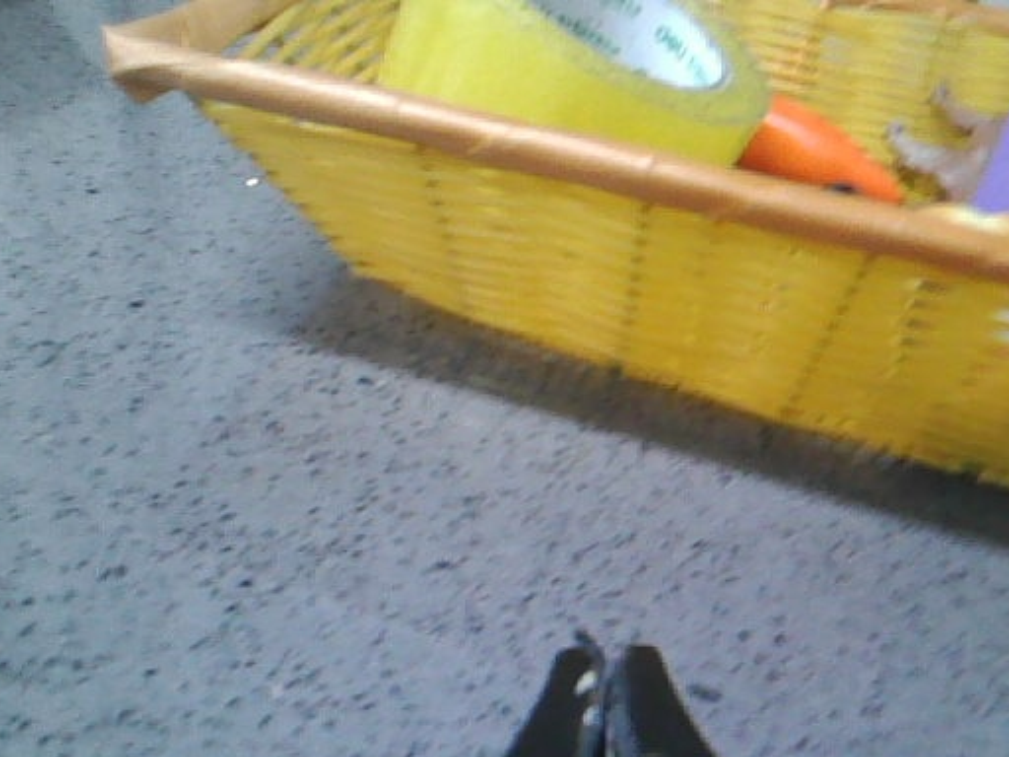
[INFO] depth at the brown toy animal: 36.5 centimeters
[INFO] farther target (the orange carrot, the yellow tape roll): The orange carrot
